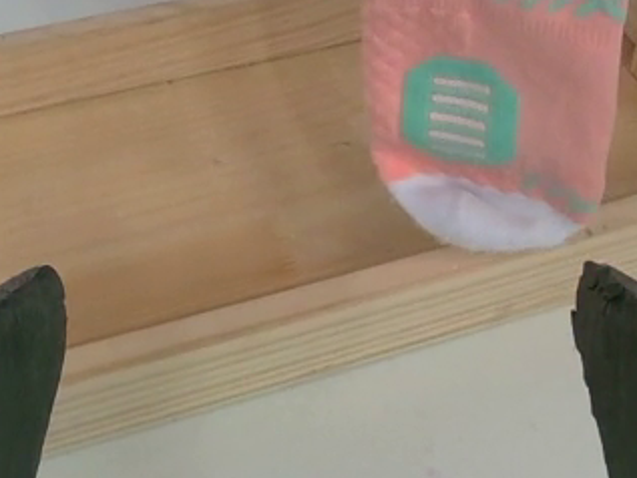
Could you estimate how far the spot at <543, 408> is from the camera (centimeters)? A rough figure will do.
Depth: 38 cm.
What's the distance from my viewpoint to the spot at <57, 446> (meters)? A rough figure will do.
Roughly 0.37 m from the viewpoint.
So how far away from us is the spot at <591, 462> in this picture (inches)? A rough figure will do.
It's about 15 in away.
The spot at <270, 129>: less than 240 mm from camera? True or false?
false
